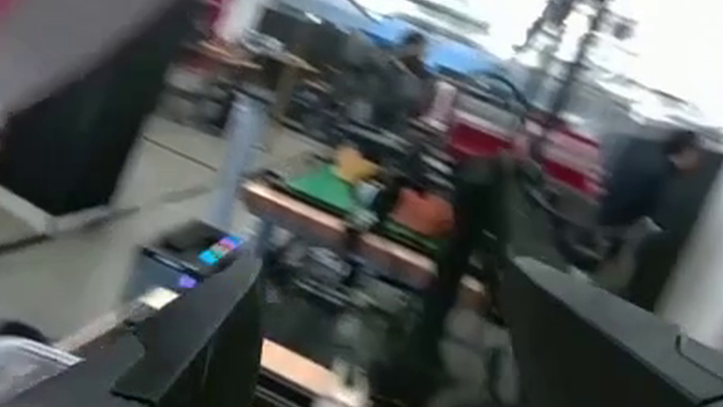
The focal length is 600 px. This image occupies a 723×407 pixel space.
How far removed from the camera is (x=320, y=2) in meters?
5.062

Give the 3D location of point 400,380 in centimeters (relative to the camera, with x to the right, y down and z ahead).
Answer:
(4.8, 22.1, 75.2)

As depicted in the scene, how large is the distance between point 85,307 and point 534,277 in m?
2.880

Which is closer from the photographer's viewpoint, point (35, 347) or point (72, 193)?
point (35, 347)

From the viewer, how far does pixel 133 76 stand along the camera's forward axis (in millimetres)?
3210

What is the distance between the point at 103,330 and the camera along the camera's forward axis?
793 mm

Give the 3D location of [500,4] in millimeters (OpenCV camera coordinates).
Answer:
(1105, -1595, 4740)

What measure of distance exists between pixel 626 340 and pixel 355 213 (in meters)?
2.019

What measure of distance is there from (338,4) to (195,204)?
2.090 meters

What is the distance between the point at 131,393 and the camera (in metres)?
0.059

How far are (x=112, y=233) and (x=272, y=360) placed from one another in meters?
2.876

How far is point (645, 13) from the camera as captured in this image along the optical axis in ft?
14.635

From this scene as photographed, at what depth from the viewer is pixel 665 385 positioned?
0.215ft

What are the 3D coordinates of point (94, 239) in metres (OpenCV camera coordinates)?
(-1.502, 0.201, 3.288)

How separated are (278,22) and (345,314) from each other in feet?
10.852

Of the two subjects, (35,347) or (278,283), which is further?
(278,283)

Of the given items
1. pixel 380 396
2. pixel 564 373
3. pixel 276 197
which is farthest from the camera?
pixel 276 197

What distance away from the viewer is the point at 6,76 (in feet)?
0.551

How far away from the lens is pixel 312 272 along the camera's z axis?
282.3 centimetres

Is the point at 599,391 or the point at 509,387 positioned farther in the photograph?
the point at 509,387

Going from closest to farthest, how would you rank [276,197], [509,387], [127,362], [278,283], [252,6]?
1. [127,362]
2. [509,387]
3. [276,197]
4. [278,283]
5. [252,6]

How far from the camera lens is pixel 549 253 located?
0.530m

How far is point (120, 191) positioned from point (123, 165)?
277mm
